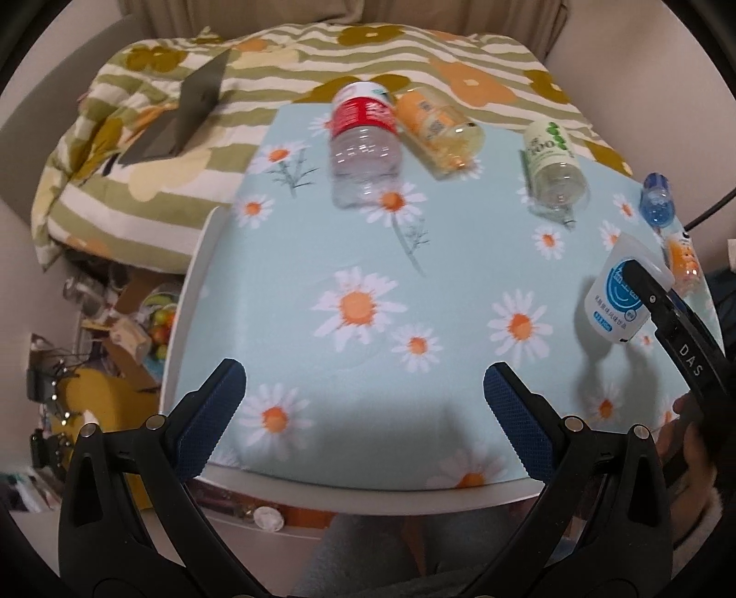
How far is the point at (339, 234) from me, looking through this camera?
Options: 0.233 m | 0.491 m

0.233 m

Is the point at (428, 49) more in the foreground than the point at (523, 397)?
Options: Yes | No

No

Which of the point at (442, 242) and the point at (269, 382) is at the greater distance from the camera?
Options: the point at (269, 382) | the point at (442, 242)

the point at (442, 242)

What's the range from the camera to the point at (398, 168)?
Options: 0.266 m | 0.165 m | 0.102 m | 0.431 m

0.266 m

